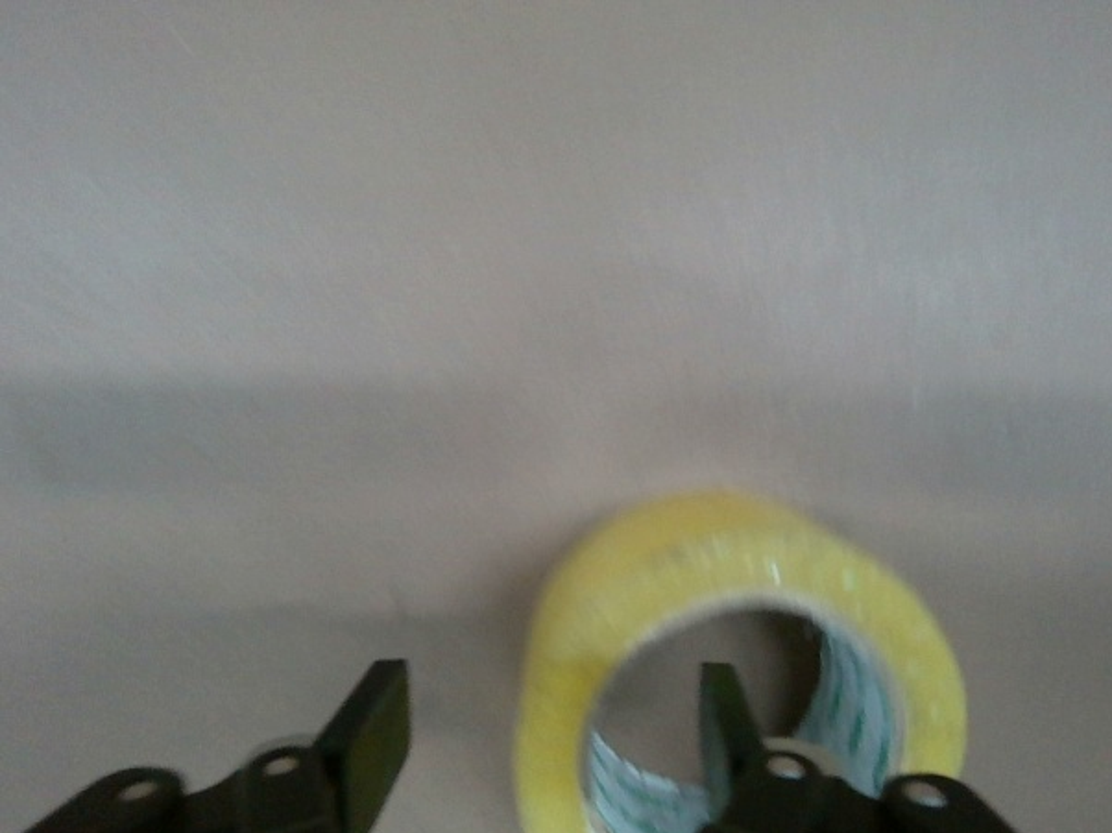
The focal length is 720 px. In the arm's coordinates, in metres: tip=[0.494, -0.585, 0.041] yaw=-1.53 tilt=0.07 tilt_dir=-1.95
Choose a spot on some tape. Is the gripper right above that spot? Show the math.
Tape: pixel (678, 562)
Going straight down, the gripper lands at: (552, 721)
Error right in the image ≈ 0.030 m
Error up in the image ≈ 0.037 m
Image right, in the arm's axes = (cos(yaw), sin(yaw)) = (cos(-1.53), sin(-1.53)) = (0.041, -0.999)
Image up, in the arm's axes = (-sin(yaw), cos(yaw)) = (0.999, 0.041)
Move = error right · image right + error up · image up = 0.030 · (0.041, -0.999) + 0.037 · (0.999, 0.041) = (0.038, -0.028) m
Goal = tip + move = (0.494, -0.585) + (0.038, -0.028) = (0.532, -0.613) m
Distance to move = √(0.038² + (-0.028)²) = 0.047 m
Lined up (within 0.02 m)? 0.047 ≥ 0.02, so no
